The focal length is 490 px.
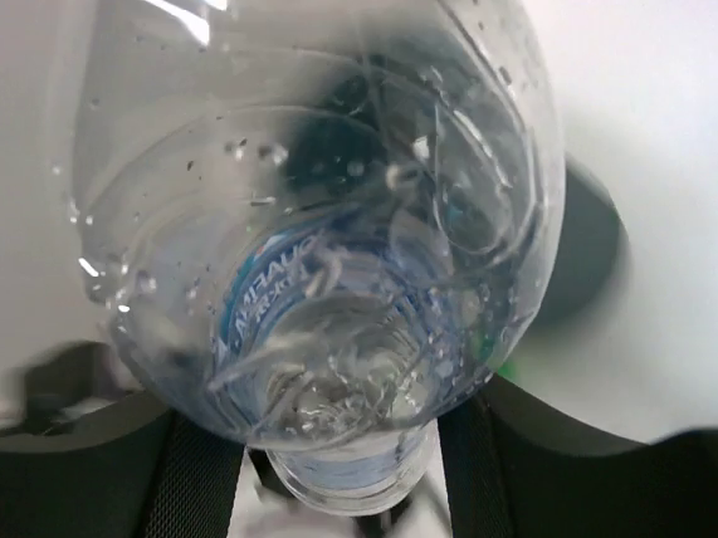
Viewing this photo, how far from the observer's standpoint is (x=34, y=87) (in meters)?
0.506

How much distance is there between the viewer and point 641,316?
0.386 meters

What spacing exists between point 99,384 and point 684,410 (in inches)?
17.28

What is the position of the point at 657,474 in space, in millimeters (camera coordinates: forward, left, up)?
(32, -20, -14)

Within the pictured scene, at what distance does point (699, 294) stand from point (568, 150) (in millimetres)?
172

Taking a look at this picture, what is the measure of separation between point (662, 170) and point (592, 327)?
13.8 centimetres

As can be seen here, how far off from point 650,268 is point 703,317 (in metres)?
0.053

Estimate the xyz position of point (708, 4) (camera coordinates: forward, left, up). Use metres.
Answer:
(0.376, -0.269, 0.203)

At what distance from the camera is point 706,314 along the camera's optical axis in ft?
1.154

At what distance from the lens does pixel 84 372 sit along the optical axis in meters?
0.367

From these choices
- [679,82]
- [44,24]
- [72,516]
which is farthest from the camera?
[44,24]

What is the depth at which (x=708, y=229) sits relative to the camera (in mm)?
357

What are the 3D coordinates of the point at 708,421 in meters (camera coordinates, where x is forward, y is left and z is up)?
(0.342, -0.251, -0.110)

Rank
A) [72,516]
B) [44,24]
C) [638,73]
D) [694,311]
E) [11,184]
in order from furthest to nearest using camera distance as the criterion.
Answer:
[11,184] > [44,24] > [638,73] > [694,311] > [72,516]

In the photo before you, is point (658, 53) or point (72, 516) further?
point (658, 53)

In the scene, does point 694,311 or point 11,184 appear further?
point 11,184

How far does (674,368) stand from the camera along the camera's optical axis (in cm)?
36.3

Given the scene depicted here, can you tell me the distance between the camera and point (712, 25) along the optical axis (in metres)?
0.373

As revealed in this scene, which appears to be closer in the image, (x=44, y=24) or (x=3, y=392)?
(x=44, y=24)

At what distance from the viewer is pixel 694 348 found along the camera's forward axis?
35.5cm

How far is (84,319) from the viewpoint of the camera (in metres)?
0.625

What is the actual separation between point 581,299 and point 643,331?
0.173 ft

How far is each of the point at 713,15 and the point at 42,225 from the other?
0.668 meters
